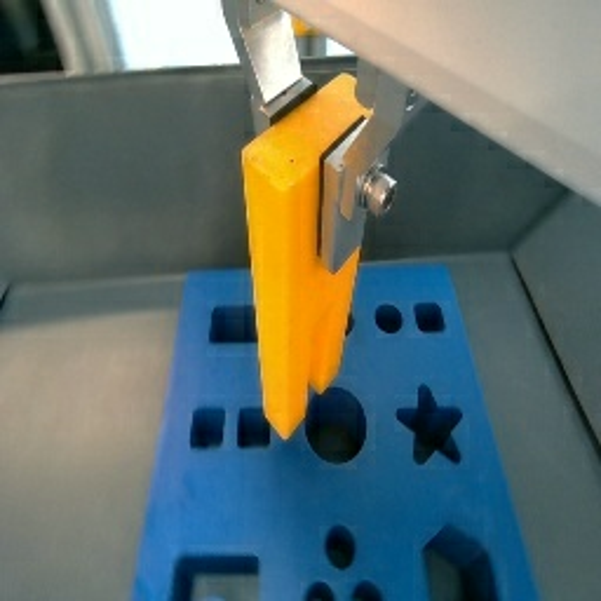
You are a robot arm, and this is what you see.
Find the depth of pixel [491, 564]. Reply in plain English.
The camera is 21.0cm from pixel [491, 564].
Could you figure out which of pixel [170, 435] and pixel [109, 144] is farther away? Reply in plain English.
Pixel [109, 144] is the more distant one.
Please report the distance between the lens and pixel [71, 428]. Reply in plain English.
It's 30.7cm away.
Quick one: pixel [313, 289] or pixel [17, 186], which is farther out from the camera? Reply in plain English.
That would be pixel [17, 186].
is pixel [517, 69] closer than 8cm to the camera
(Y/N)
Y
What is the Euclidean distance between pixel [17, 186] and pixel [170, 435]? Reply in plain English.
approx 23.7cm
